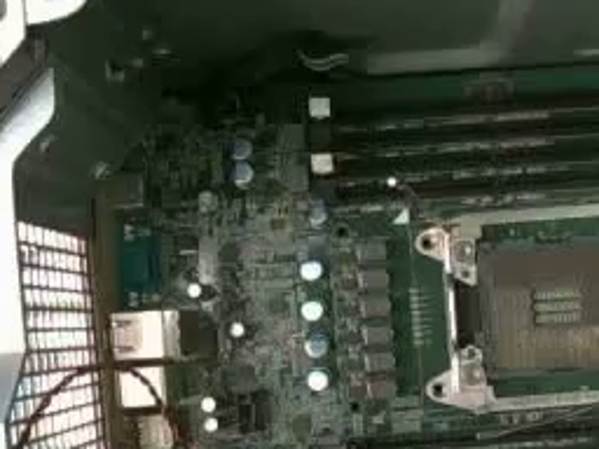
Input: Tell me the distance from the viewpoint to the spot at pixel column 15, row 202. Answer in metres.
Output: Around 0.232m
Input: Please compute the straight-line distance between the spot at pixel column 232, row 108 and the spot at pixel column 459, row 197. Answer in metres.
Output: Around 0.093m
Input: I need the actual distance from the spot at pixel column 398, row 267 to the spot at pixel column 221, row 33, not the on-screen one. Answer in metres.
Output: Around 0.109m
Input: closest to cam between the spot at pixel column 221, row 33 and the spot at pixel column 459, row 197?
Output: The spot at pixel column 221, row 33
